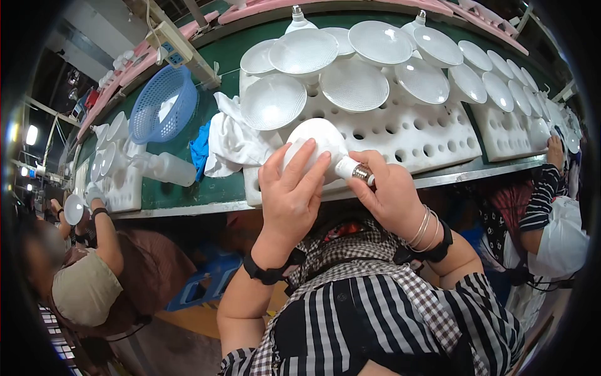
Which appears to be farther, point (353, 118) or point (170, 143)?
point (170, 143)

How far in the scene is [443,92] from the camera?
252 mm

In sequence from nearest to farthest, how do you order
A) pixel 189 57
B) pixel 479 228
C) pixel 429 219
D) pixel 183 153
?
pixel 429 219, pixel 189 57, pixel 183 153, pixel 479 228

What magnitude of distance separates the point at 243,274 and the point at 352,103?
32.9cm

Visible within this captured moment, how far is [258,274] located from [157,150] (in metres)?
0.50

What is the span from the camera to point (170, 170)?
13.79 inches

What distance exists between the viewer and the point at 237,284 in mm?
277

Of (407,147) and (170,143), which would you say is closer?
(407,147)

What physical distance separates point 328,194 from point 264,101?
202mm

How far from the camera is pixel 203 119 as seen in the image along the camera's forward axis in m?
0.46

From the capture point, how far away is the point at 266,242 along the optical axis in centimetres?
26.9

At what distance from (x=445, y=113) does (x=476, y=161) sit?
0.14 meters

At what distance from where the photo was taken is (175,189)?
0.44 m

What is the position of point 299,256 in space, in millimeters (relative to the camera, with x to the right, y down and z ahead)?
(-2, 125, 329)

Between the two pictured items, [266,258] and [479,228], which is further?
[479,228]

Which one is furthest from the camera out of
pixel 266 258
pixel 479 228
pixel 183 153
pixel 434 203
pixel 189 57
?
pixel 434 203

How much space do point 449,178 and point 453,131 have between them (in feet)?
0.36

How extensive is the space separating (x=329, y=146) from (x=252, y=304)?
0.27 meters

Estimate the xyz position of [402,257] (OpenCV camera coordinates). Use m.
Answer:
(0.167, 0.115, 0.267)

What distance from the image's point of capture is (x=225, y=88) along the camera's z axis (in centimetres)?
46.6

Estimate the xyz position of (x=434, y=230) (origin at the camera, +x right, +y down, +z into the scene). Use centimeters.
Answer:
(19.1, 6.2, 22.1)

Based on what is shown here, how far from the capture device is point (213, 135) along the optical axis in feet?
1.17

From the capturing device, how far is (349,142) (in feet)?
1.15
